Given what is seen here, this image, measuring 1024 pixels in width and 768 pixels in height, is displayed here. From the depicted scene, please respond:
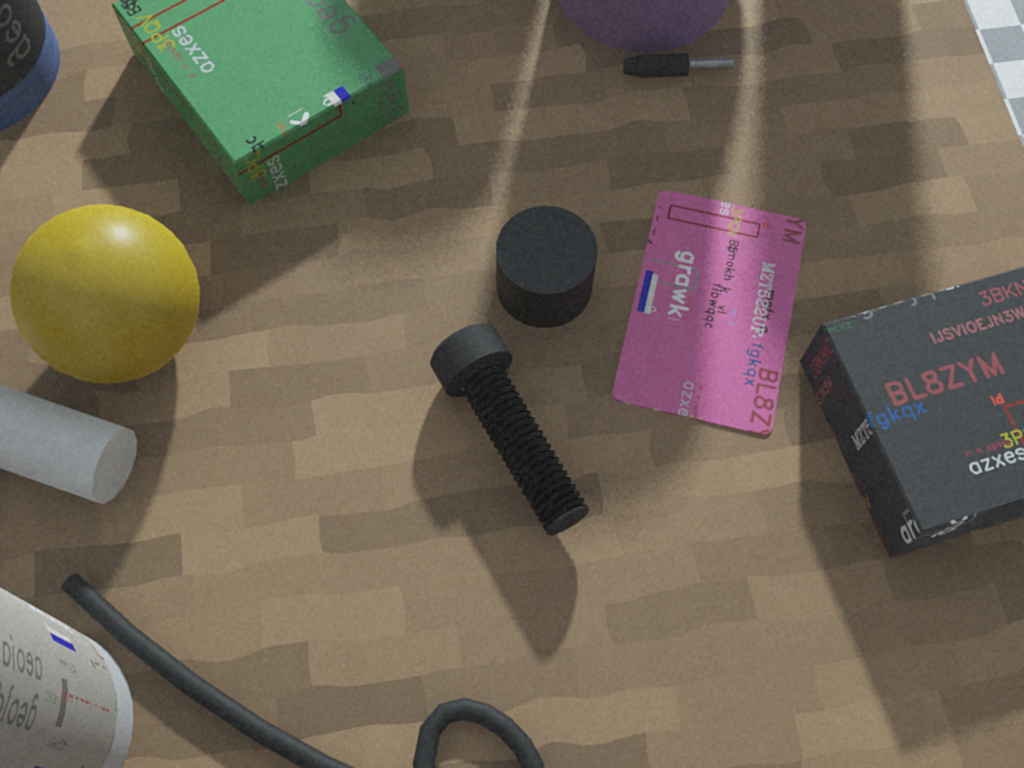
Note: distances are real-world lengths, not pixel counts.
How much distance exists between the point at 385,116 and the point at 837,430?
19.7cm

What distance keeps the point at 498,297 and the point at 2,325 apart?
17.1cm

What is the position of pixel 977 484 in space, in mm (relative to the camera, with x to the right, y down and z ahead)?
(138, 30, 327)

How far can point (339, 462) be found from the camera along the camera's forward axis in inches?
14.16

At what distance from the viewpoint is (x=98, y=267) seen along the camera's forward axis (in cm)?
32.5

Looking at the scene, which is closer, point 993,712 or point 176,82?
point 993,712

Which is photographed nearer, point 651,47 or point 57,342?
point 57,342

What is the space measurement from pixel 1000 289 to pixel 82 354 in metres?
0.287

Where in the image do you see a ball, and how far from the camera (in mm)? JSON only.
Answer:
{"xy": [104, 294], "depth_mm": 325}

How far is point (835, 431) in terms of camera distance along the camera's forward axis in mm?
361

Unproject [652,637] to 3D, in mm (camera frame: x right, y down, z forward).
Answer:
(43, 78, 337)

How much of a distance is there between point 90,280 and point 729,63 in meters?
0.245

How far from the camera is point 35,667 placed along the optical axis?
259mm

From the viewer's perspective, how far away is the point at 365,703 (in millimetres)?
329

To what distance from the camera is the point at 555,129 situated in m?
0.414

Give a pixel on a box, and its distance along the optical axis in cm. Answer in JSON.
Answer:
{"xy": [267, 80], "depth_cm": 38.8}

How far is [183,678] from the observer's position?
1.067 ft

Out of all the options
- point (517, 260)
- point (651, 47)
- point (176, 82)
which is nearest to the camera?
point (517, 260)

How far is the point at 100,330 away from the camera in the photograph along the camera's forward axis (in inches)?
12.90
